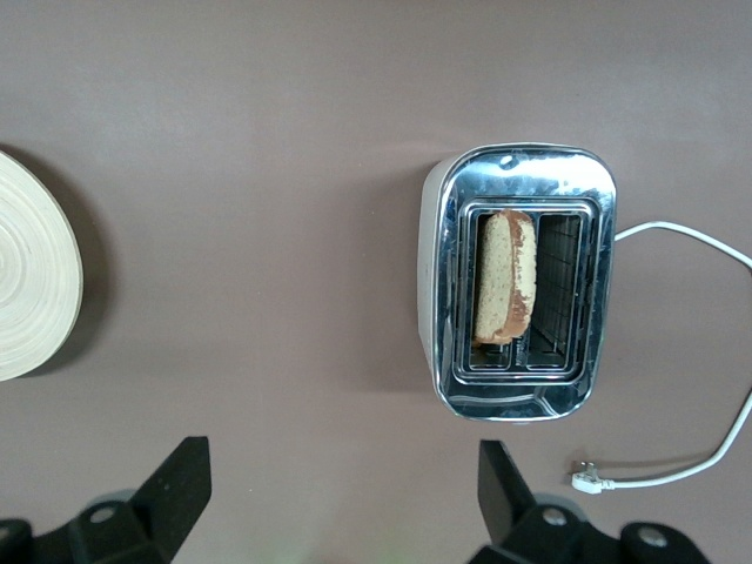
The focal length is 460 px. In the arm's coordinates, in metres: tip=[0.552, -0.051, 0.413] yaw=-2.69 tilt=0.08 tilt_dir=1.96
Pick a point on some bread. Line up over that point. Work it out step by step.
Bread: pixel (505, 299)
Where the gripper would land: (368, 268)
Offset right in the picture ≈ 0.108 m
Offset up in the picture ≈ 0.011 m, ignoring height (the point only appears below the landing spot because of the viewpoint)
Picture right, in the arm's axes = (cos(yaw), sin(yaw)) = (cos(-2.69), sin(-2.69)) = (-0.900, -0.436)
Picture up, in the arm's axes = (-sin(yaw), cos(yaw)) = (0.436, -0.900)
Move = offset right * picture right + offset up * picture up = 0.108 * (-0.900, -0.436) + 0.011 * (0.436, -0.900) = (-0.092, -0.057) m
Goal = tip + move = (0.552, -0.051) + (-0.092, -0.057) = (0.460, -0.108) m
Distance to move = sqrt((-0.092)^2 + (-0.057)^2) = 0.108 m
Lined up before the move (within 0.02 m)? 0.108 >= 0.02, so no
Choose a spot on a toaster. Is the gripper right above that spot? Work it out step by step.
Toaster: pixel (538, 376)
Where the gripper would land: (368, 268)
Offset right in the picture ≈ 0.157 m
Offset up in the picture ≈ -0.074 m
Picture right, in the arm's axes = (cos(yaw), sin(yaw)) = (cos(-2.69), sin(-2.69)) = (-0.900, -0.436)
Picture up, in the arm's axes = (-sin(yaw), cos(yaw)) = (0.436, -0.900)
Move = offset right * picture right + offset up * picture up = 0.157 * (-0.900, -0.436) + (-0.074) * (0.436, -0.900) = (-0.174, -0.002) m
Goal = tip + move = (0.552, -0.051) + (-0.174, -0.002) = (0.378, -0.053) m
Distance to move = sqrt((-0.174)^2 + (-0.002)^2) = 0.174 m
Lined up (within 0.02 m)? 0.174 >= 0.02, so no
